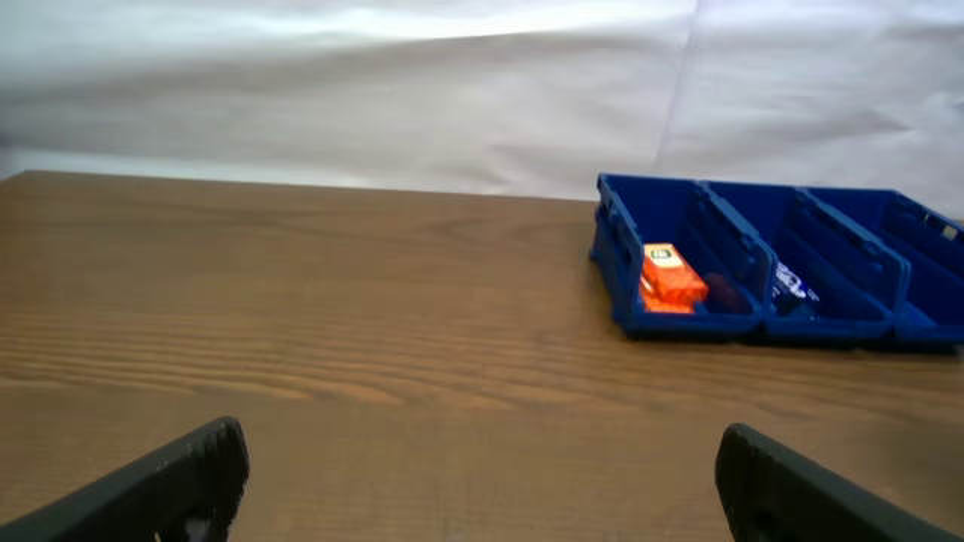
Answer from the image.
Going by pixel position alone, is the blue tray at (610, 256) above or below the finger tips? above
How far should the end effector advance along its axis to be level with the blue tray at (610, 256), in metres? 0.326 m
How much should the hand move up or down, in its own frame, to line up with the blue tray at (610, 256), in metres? down 0.105 m
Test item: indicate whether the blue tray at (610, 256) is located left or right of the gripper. right
